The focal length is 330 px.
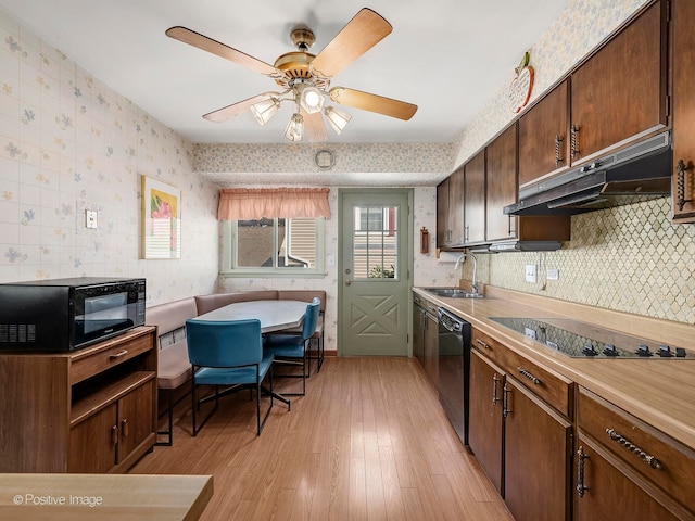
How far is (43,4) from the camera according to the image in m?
1.66

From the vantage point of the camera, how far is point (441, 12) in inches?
67.1

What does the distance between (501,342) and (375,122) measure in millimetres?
2256

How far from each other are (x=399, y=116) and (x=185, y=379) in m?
2.35

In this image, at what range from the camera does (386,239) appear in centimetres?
426

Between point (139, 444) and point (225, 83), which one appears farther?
point (225, 83)

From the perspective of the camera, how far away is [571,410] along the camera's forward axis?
44.6 inches

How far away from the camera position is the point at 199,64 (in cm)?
217

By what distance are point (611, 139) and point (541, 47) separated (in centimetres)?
91

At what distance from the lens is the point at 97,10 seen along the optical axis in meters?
1.70

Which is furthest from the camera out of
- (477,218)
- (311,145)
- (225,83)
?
(311,145)

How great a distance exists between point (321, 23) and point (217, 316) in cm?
240

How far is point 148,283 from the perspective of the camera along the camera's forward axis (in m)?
2.85

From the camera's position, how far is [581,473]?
1070 mm

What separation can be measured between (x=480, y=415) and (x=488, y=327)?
54 centimetres

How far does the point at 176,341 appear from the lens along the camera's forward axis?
304 cm

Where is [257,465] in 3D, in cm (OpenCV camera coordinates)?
(-55, 126, 202)

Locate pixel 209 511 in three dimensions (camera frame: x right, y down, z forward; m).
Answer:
(-0.69, 1.26, 1.65)

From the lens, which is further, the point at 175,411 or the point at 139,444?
the point at 175,411

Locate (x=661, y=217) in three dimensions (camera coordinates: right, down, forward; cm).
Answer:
(143, -20, 150)

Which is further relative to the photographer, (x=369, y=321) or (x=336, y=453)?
(x=369, y=321)

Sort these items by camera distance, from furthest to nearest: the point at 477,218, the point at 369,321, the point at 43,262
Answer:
the point at 369,321 → the point at 477,218 → the point at 43,262

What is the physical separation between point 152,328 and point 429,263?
3.14 metres
